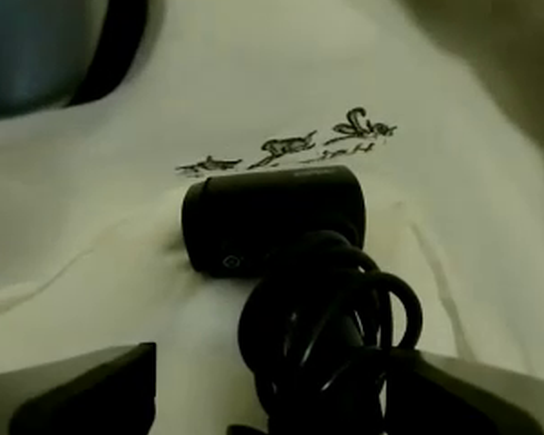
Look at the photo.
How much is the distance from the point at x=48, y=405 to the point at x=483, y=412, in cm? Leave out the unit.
9.8
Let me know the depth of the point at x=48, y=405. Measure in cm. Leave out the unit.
4.3
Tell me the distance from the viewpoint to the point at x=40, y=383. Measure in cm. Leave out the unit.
5.1
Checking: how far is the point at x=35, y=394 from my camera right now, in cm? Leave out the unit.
4.5
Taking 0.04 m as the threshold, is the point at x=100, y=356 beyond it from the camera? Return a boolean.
true
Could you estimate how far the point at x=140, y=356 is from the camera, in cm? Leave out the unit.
8.4
